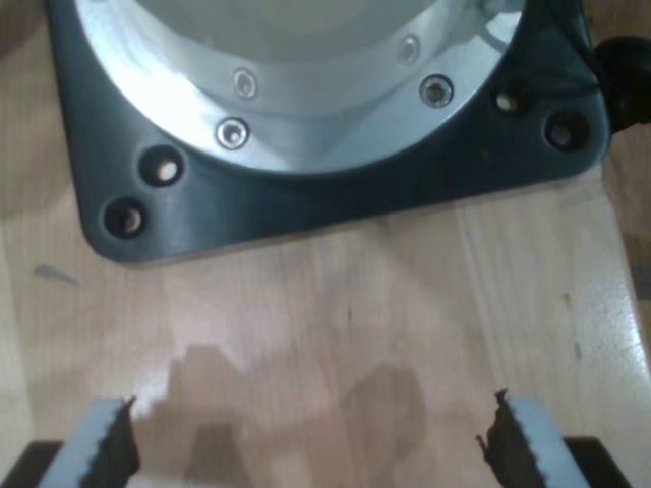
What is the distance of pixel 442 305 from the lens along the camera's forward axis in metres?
0.17

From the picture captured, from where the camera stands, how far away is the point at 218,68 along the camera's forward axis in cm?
15.5

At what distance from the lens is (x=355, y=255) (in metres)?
0.17

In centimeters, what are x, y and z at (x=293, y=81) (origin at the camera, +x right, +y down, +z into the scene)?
(-0.8, -4.2, 15.5)

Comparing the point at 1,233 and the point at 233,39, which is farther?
the point at 1,233

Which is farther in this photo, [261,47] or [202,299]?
[202,299]

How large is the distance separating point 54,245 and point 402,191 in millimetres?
98

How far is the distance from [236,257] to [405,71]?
6.7 cm

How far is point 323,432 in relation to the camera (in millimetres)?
170

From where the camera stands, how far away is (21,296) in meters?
0.17

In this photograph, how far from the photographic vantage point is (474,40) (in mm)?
159

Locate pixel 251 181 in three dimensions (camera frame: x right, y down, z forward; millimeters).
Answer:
(-21, -18, 170)

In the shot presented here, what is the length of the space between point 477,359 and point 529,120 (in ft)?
0.22

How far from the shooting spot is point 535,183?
168 millimetres

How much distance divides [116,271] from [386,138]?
0.273 ft

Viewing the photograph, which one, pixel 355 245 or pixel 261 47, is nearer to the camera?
pixel 261 47

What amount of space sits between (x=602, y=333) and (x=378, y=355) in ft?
0.20

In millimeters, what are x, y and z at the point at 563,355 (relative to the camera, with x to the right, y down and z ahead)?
(64, 29, 169)

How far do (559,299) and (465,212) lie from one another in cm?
3.5

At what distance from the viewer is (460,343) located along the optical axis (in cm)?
17.0

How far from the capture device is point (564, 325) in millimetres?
170
